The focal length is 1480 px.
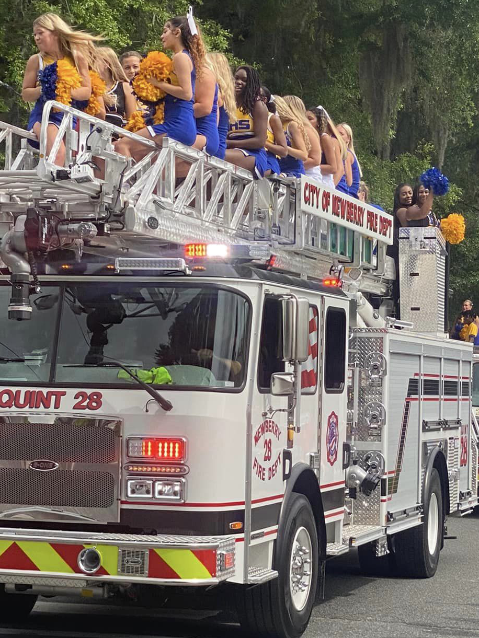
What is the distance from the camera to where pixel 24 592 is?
382 inches

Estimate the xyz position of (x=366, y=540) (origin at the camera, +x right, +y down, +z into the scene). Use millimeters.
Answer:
(955, 1660, 11006)

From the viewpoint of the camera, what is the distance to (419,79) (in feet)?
81.4

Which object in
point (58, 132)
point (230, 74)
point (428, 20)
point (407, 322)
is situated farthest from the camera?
point (428, 20)

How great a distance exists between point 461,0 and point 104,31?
639cm

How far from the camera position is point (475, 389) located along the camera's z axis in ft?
67.4

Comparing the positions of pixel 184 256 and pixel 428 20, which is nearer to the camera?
pixel 184 256

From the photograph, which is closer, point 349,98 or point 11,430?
point 11,430

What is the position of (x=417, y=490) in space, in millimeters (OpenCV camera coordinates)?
(1555, 1501, 12863)

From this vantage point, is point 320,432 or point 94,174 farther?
point 320,432

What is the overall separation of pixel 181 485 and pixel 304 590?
5.70 ft

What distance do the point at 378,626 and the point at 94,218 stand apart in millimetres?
3836

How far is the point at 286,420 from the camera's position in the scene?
942 cm

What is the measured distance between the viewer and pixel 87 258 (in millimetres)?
8890

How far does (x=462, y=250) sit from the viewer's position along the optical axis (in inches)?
1373

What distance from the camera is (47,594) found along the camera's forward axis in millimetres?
9615

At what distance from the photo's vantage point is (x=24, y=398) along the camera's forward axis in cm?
862

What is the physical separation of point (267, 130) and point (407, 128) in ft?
54.9

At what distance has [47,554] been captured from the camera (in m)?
8.29

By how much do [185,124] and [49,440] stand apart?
224cm

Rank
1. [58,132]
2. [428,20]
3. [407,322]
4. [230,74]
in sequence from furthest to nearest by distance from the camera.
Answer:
1. [428,20]
2. [407,322]
3. [230,74]
4. [58,132]

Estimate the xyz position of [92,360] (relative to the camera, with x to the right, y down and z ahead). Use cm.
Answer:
(-86, 25, 867)

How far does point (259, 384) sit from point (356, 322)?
2.73m
